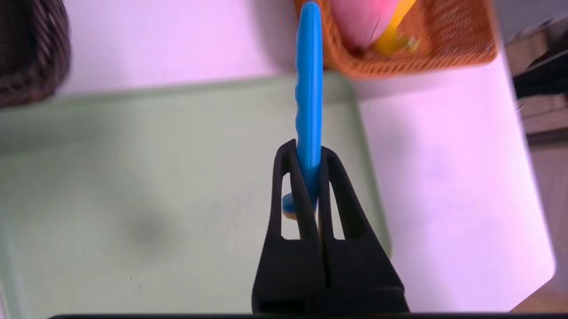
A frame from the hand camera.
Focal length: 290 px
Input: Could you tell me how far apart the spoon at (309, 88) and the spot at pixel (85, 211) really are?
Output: 24.9cm
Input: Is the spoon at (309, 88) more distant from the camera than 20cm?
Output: no
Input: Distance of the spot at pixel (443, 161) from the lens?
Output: 45.5cm
